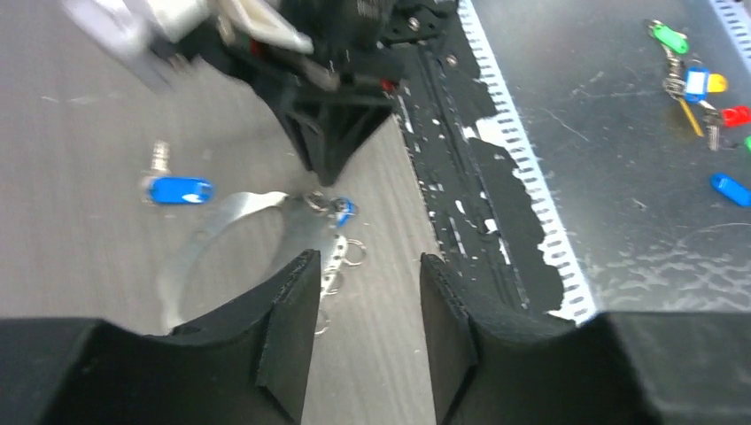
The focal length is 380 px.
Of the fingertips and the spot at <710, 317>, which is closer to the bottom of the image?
The spot at <710, 317> is closer to the bottom edge than the fingertips.
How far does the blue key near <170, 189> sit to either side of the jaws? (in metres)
0.166m left, more or less.
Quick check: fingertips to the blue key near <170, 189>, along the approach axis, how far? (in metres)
Approximately 0.134m.
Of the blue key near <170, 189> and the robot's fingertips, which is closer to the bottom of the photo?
The robot's fingertips are closer to the bottom edge than the blue key near <170, 189>.
